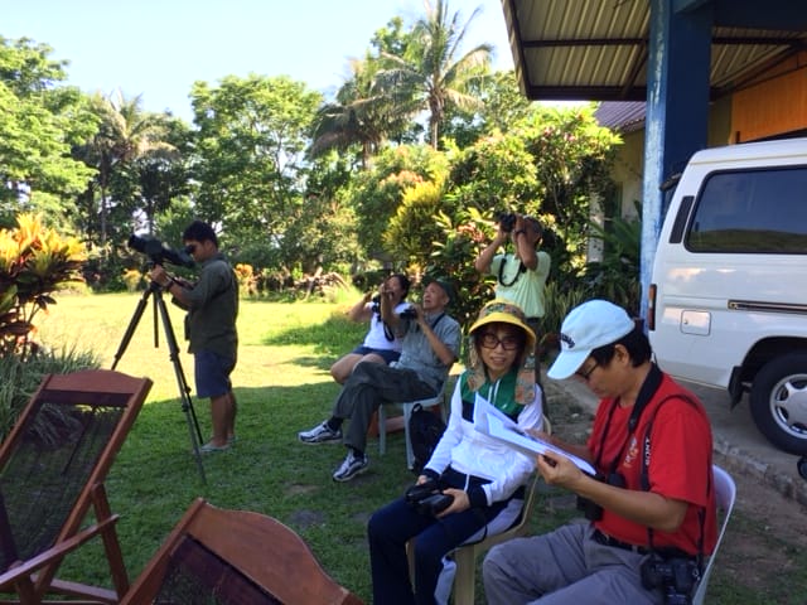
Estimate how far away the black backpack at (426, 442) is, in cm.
340.4
